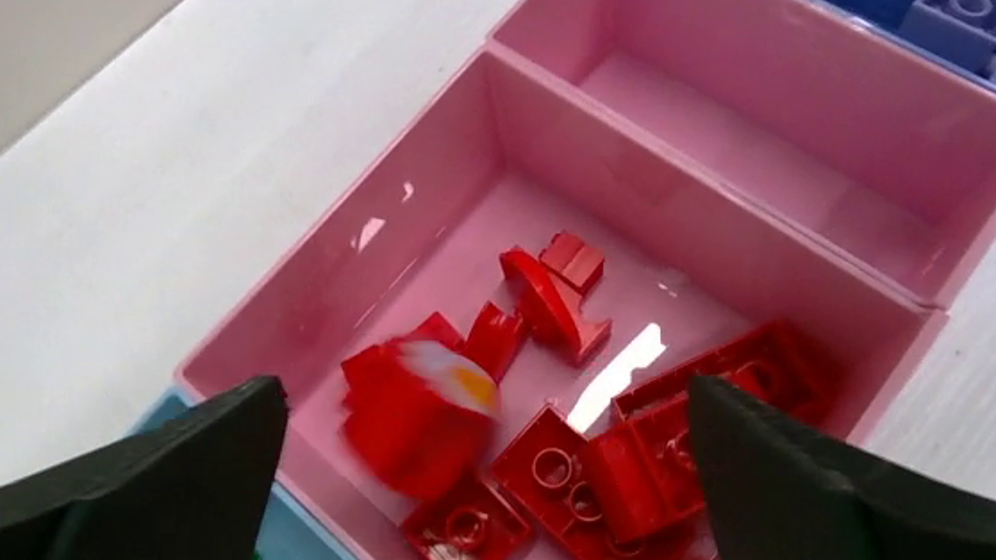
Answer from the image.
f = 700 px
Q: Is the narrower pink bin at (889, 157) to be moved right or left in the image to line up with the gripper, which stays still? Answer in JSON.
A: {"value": "left"}
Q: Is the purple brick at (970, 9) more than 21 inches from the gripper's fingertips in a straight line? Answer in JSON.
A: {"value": false}
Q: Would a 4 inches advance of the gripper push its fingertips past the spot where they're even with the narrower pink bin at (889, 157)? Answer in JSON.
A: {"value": false}
